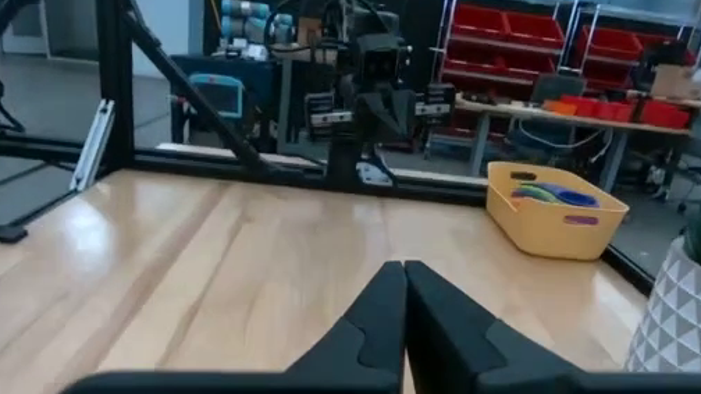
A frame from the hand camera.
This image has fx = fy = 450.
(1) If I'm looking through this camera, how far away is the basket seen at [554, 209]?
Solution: 0.557 meters
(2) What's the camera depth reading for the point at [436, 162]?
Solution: 3.992 meters
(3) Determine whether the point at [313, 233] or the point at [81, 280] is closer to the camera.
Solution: The point at [81, 280]
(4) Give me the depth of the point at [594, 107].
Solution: 3.301 meters
